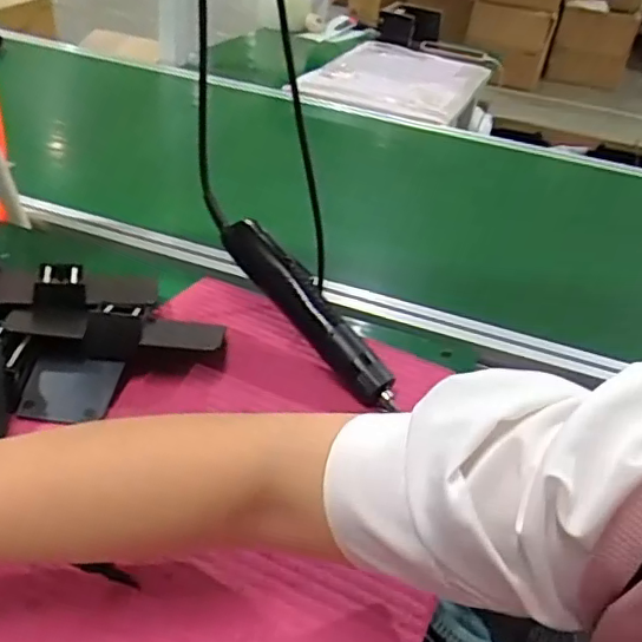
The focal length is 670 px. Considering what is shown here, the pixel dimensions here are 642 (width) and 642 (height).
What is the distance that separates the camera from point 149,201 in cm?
155.5

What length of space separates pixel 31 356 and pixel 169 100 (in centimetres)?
97.1

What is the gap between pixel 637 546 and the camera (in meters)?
0.238

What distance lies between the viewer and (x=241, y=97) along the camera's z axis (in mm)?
1266

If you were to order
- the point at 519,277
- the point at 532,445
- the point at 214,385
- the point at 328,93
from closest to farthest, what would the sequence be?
1. the point at 532,445
2. the point at 214,385
3. the point at 328,93
4. the point at 519,277

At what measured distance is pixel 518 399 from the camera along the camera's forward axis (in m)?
0.292

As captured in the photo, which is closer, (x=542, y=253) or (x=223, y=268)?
(x=223, y=268)

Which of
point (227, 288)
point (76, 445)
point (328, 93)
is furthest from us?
point (328, 93)

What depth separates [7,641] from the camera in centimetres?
34.5

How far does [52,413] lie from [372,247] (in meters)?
1.119

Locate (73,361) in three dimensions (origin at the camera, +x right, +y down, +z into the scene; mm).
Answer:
(-187, 31, 508)

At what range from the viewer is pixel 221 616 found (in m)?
0.370

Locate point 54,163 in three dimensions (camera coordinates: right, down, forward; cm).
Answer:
(-58.3, -34.5, 147.2)

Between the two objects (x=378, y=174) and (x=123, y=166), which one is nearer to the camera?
(x=378, y=174)

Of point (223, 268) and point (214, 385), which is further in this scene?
point (223, 268)

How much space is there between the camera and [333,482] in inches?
11.91

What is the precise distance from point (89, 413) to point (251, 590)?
0.183 metres

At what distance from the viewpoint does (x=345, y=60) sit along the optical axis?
1463mm

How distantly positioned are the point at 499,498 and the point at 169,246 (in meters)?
0.534

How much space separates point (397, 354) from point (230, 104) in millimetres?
864

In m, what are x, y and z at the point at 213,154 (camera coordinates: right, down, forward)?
(-0.226, -0.349, 1.404)

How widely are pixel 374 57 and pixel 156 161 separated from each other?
0.534 m

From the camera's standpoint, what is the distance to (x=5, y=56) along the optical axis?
1.331m
